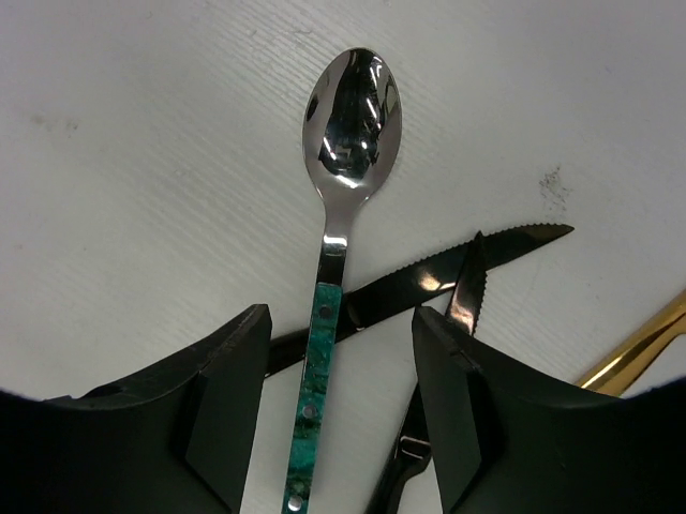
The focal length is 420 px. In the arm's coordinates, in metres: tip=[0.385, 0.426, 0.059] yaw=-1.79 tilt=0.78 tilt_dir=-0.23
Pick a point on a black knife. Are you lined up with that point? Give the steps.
Black knife: at (413, 284)
Where the gripper would land if lowered straight down: (340, 297)
Error right in the image ≈ 0.033 m
Error up in the image ≈ 0.004 m
Image right, in the arm's axes = (cos(yaw), sin(yaw)) = (cos(-1.79), sin(-1.79)) = (-0.217, -0.976)
Image up, in the arm's axes = (-sin(yaw), cos(yaw)) = (0.976, -0.217)
Move = error right * image right + error up * image up = 0.033 * (-0.217, -0.976) + 0.004 * (0.976, -0.217) = (-0.003, -0.033) m
Goal = tip + move = (0.385, 0.426) + (-0.003, -0.033) = (0.382, 0.393) m
Distance to move = sqrt((-0.003)^2 + (-0.033)^2) = 0.033 m
Lined up (within 0.02 m)? 0.033 >= 0.02, so no
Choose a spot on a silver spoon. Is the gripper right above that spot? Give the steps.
Silver spoon: at (354, 120)
Where the gripper would land if lowered straight down: (340, 297)
Error right in the image ≈ 0.006 m
Error up in the image ≈ 0.072 m
Image right, in the arm's axes = (cos(yaw), sin(yaw)) = (cos(-1.79), sin(-1.79)) = (-0.217, -0.976)
Image up, in the arm's axes = (-sin(yaw), cos(yaw)) = (0.976, -0.217)
Move = error right * image right + error up * image up = 0.006 * (-0.217, -0.976) + 0.072 * (0.976, -0.217) = (0.069, -0.021) m
Goal = tip + move = (0.385, 0.426) + (0.069, -0.021) = (0.454, 0.405) m
Distance to move = sqrt(0.069^2 + (-0.021)^2) = 0.072 m
Lined up (within 0.02 m)? 0.072 >= 0.02, so no
